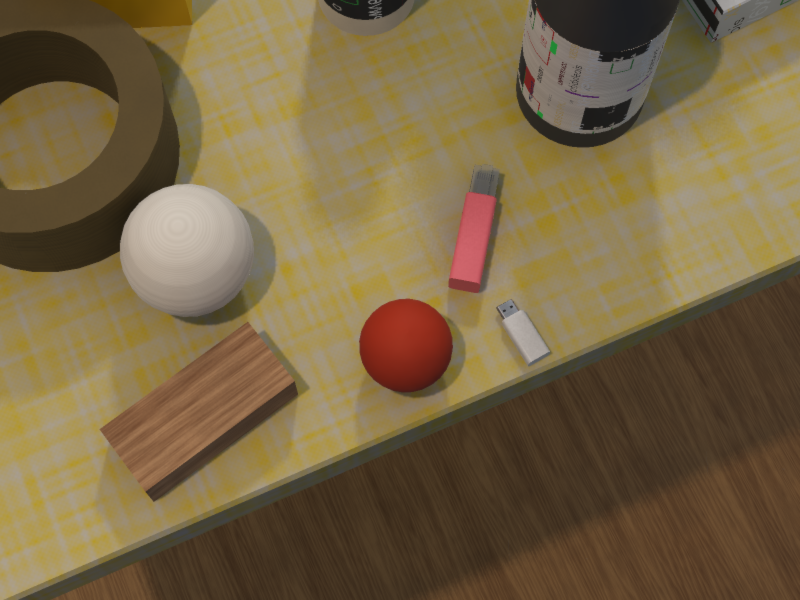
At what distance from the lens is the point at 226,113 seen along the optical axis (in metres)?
0.675

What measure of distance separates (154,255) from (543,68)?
18.2cm

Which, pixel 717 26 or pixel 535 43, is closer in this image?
pixel 535 43

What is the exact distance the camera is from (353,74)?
2.236 feet

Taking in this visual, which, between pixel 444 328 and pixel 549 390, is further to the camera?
pixel 549 390

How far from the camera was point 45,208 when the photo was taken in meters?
0.608

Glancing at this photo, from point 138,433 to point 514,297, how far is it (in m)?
0.174

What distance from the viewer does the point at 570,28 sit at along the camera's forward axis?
57.6cm

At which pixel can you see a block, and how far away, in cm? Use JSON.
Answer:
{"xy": [200, 411], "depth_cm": 60.6}

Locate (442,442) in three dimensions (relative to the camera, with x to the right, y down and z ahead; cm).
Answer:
(3.7, 12.4, 126.3)

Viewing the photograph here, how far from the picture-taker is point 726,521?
4.070ft

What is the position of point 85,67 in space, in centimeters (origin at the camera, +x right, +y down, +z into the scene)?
(-14.3, -10.6, 66.0)

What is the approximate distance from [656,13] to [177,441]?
25.9cm

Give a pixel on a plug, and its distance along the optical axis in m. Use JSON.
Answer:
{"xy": [474, 230], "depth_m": 0.641}

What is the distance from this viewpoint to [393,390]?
0.613m

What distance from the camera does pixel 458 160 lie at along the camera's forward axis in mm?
667

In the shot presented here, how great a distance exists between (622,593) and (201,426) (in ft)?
2.297

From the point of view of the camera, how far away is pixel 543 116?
65.5cm

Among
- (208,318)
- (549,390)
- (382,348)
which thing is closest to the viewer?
(382,348)
